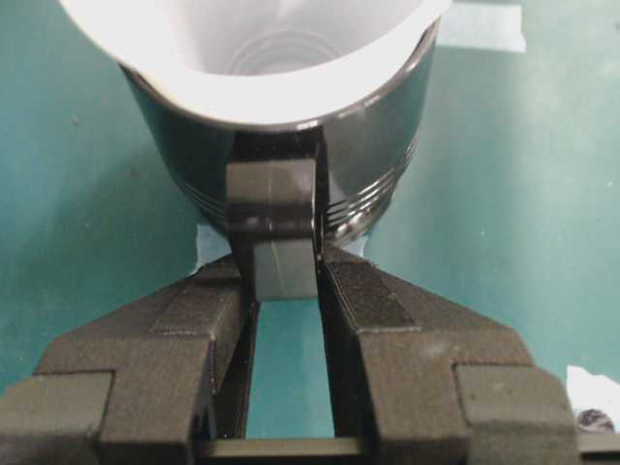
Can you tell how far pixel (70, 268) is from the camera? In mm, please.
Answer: Roughly 187 millimetres
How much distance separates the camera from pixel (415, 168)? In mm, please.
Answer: Roughly 198 millimetres
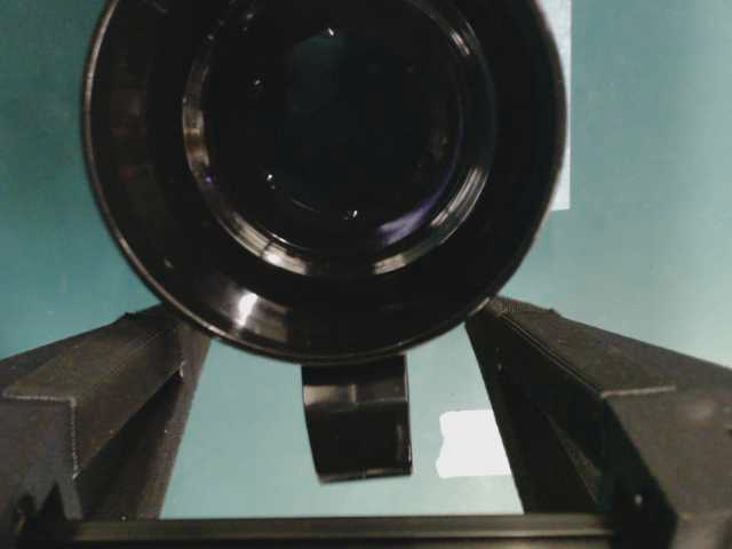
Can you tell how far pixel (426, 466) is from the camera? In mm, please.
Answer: Roughly 187 millimetres
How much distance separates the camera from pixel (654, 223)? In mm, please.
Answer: Roughly 171 millimetres
